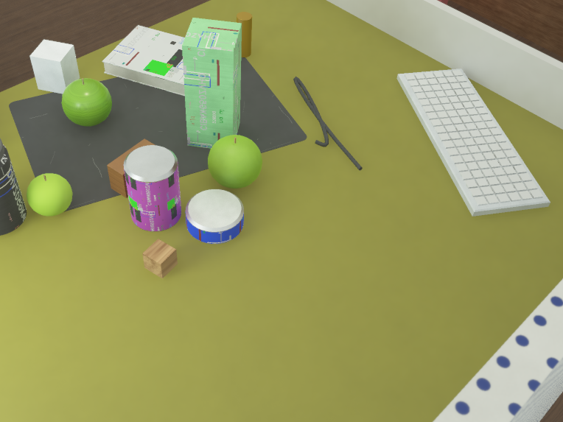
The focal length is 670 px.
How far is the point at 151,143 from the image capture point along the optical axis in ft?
3.40

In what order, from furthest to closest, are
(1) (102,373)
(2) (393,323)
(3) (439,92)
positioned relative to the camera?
(3) (439,92), (2) (393,323), (1) (102,373)

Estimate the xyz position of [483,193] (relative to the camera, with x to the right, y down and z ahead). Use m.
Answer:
(0.317, -0.028, 1.054)

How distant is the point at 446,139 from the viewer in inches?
44.78

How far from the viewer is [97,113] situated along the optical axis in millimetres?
1092

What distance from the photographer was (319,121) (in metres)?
1.17

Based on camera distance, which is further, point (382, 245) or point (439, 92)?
point (439, 92)

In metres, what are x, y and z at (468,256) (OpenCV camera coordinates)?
(0.274, 0.067, 0.986)

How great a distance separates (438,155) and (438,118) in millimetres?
83

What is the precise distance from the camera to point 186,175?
1065 mm

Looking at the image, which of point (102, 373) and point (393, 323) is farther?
point (393, 323)

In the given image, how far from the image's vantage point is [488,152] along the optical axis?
1121mm

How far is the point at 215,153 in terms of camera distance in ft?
3.31

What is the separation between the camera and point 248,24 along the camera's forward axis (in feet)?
4.08

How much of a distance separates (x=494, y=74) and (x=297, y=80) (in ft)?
1.20

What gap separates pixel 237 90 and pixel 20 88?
41.2 cm

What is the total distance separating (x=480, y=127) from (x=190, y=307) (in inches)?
23.73
